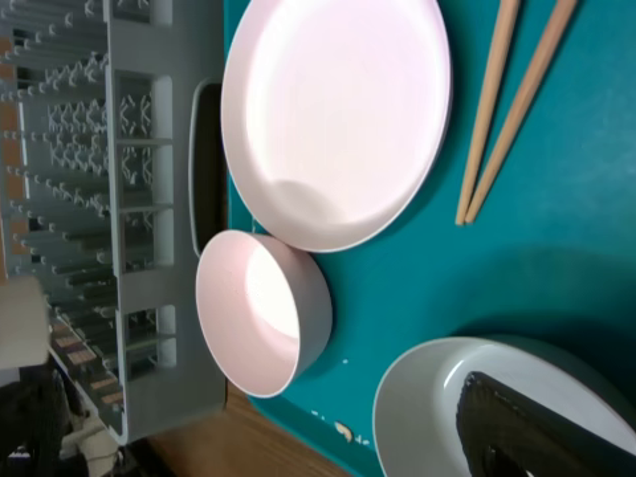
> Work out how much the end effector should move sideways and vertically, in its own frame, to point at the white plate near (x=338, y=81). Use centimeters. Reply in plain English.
Aligning the claw with the white plate near (x=338, y=81) in the gripper's frame takes 4.9 centimeters right and 4.7 centimeters up.
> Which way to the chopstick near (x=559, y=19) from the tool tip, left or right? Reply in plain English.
To line up with the chopstick near (x=559, y=19), the gripper must shift right.
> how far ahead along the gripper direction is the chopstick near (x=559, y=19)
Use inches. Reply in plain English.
The forward distance from the fingertips along the gripper's axis to the chopstick near (x=559, y=19) is 5.0 inches.
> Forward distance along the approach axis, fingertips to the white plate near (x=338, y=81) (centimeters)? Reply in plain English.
Depth-wise, along the approach, the white plate near (x=338, y=81) lies in front of the fingers by 21.9 centimeters.
